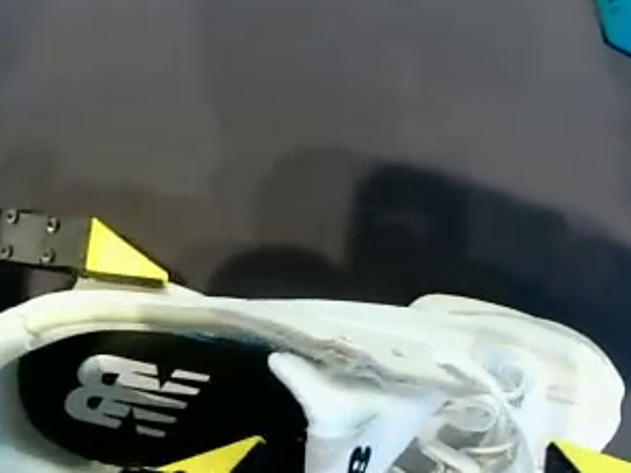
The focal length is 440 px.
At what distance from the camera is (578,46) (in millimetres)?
267

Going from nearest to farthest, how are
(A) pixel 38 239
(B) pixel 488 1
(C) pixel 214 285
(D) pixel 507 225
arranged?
1. (A) pixel 38 239
2. (C) pixel 214 285
3. (D) pixel 507 225
4. (B) pixel 488 1

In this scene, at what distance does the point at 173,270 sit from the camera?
20.1cm

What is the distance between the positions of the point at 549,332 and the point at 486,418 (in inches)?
2.52

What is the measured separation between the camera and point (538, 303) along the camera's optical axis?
0.23m

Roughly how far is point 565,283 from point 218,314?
210mm

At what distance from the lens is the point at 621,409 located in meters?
0.23

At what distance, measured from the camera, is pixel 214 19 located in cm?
22.3

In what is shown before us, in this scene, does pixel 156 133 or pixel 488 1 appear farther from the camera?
pixel 488 1

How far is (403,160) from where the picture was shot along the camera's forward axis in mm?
228

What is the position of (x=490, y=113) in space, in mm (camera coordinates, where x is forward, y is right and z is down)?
(242, 102, -77)

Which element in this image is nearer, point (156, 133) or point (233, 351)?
point (233, 351)

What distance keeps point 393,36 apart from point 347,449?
224mm

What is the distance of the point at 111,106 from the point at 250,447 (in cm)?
18.5

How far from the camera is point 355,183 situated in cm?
22.1

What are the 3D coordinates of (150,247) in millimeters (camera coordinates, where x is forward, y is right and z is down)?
(201, -80, 4)

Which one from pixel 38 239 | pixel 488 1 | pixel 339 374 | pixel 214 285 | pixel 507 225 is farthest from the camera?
pixel 488 1

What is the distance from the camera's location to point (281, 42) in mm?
227

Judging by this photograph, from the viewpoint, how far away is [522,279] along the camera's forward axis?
0.750 feet

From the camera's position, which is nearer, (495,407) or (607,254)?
(495,407)

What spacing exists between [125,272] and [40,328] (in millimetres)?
60

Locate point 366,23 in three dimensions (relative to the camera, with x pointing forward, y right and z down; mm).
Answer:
(237, 24, -127)

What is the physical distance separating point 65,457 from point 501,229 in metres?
0.24
